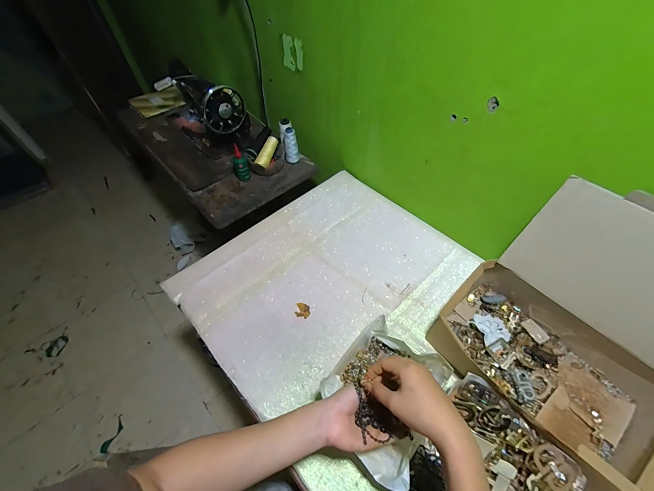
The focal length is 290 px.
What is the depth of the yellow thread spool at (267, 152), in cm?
91.1
